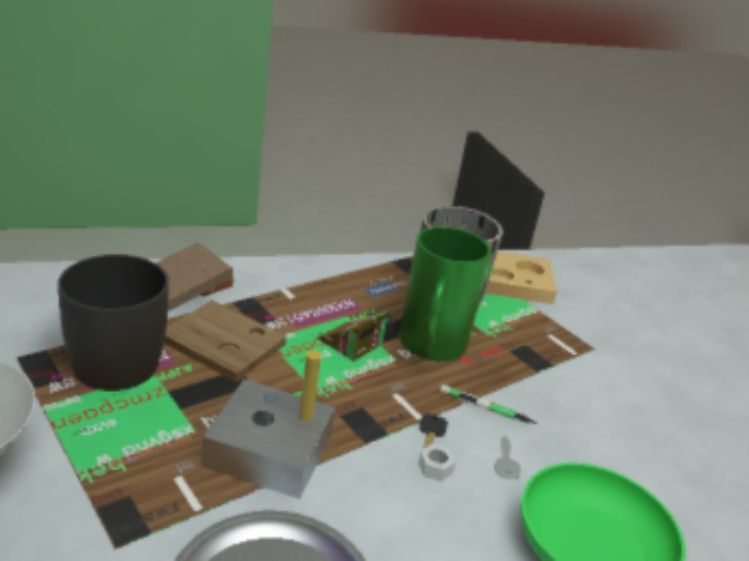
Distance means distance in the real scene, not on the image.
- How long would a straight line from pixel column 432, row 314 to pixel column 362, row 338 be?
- 8.0 centimeters
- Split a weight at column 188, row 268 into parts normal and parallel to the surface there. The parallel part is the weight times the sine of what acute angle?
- 11°
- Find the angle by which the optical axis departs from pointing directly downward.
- 59°
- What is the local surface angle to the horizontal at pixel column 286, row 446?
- 0°
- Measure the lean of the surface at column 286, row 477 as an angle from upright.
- 1°
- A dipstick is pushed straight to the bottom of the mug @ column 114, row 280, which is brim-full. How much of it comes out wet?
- 8.4 centimeters
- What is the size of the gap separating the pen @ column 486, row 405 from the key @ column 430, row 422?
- 3.4 centimeters
